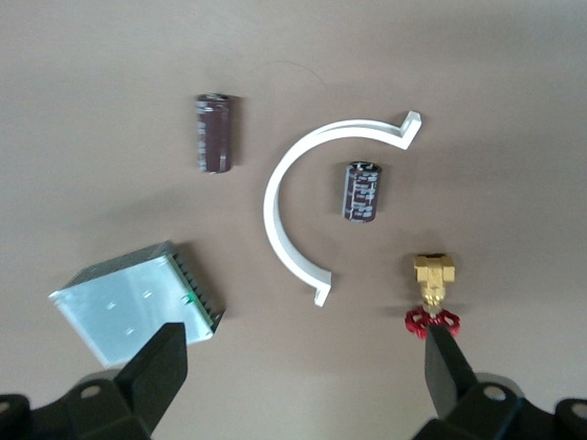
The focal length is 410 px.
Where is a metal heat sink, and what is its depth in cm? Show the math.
Location: (134, 299)
Endpoints: (74, 327), (198, 286)
Apparent size = sqrt((198 - 74)**2 + (327 - 286)**2) = 131 px
Real size ~ 13.4 cm
Depth = focal length * real size / apparent size = 410 * 13.4 / 131 = 41.9 cm
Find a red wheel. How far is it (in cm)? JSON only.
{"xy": [417, 322], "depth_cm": 38.5}
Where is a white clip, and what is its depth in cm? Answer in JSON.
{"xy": [274, 210], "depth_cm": 36.5}
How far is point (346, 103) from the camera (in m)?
0.340
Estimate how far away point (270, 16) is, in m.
0.317
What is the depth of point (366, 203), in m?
0.342
